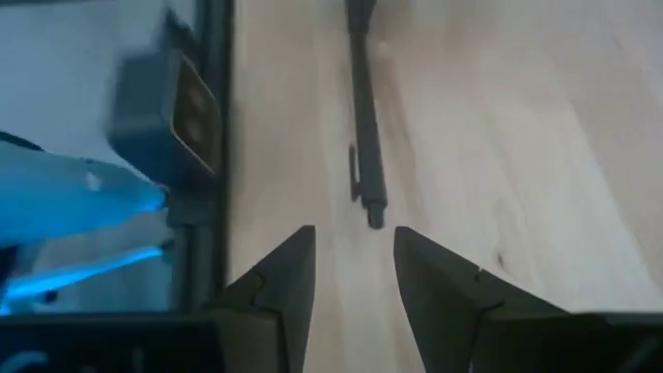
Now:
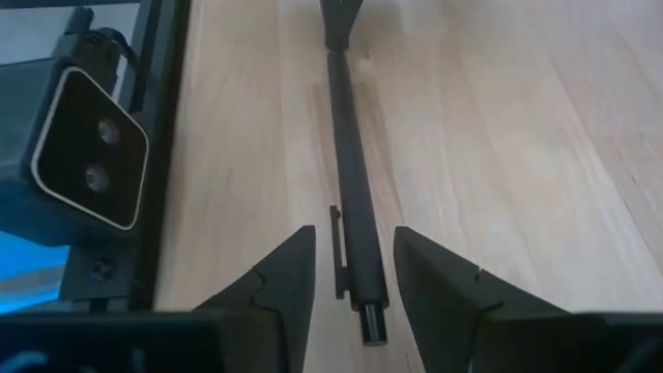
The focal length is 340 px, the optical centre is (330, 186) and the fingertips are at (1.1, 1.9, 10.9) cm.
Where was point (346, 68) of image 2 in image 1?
[365, 48]
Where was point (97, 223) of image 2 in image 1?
[199, 165]
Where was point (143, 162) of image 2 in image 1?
[217, 125]
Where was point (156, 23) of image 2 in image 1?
[210, 18]
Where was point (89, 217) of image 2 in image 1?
[197, 161]
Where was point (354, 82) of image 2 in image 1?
[372, 59]
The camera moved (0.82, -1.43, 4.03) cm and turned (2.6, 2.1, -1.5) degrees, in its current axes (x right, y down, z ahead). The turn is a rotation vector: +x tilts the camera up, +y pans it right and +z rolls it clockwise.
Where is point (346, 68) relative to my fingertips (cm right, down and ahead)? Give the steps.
In image 1: (365, 48)
Lens distortion: small
With the camera's turn undone = (365, 48) rotated by (-2.6, -2.1, 1.5) degrees = (355, 67)
Shift in x = 355 − 346 = 9 px, too small to triangulate
Depth by eye ≈ 16.2 cm
Right of the camera = (x − centre x) × depth ÷ focal length = (346 − 330) × 16.2 ÷ 340 = 0.8 cm
Down from the camera = (y − centre y) × depth ÷ focal length = (68 − 186) × 16.2 ÷ 340 = -5.6 cm
From the fingertips = (right, down, depth) − fingertips = (0.8, -5.6, 16.2) − (1.1, 1.9, 10.9) = (-0.3, -7.5, 5.3) cm
Between the fingers? no
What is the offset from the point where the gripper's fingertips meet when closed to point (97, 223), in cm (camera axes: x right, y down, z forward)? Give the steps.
In image 1: (199, 165)
Lens distortion: small
With the camera's turn undone = (199, 165) rotated by (-2.6, -2.1, 1.5) degrees = (185, 177)
Shift in x = 185 − 97 = 88 px
Pixels from centre = 185 − 330 = -145 px
Depth = (focal length × move right − pixels from centre × move ahead) ÷ shift = (340 × 0.82 − (-145) × 4.03) ÷ 88 = (278.8 − (-584.35)) ÷ 88 = 863.15 ÷ 88 = 9.8 cm
Right of the camera = (x − centre x) × depth ÷ focal length = (97 − 330) × 9.8 ÷ 340 = -6.7 cm
Down from the camera = (y − centre y) × depth ÷ focal length = (223 − 186) × 9.8 ÷ 340 = 1.1 cm
From the fingertips = (right, down, depth) − fingertips = (-6.7, 1.1, 9.8) − (1.1, 1.9, 10.9) = (-7.8, -0.8, -1.1) cm
Between the fingers? no
